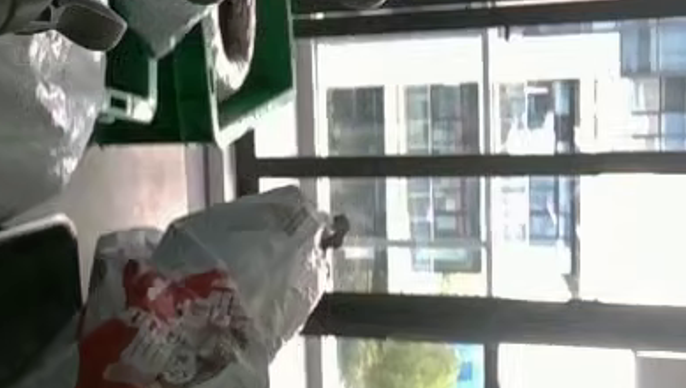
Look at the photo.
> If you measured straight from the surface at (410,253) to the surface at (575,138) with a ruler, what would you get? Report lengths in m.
0.57 meters or so.
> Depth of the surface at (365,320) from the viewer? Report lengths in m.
It's 2.31 meters away.
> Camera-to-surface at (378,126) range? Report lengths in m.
It's roughly 2.31 meters from the lens.
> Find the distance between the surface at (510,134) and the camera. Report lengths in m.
Around 2.23 meters.
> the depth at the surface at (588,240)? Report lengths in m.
I'd say 2.22 meters.
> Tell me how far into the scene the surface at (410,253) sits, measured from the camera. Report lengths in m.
2.32 meters.
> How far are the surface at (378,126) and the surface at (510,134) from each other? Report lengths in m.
Roughly 0.38 meters.
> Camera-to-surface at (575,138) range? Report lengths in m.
Somewhere near 2.20 meters.
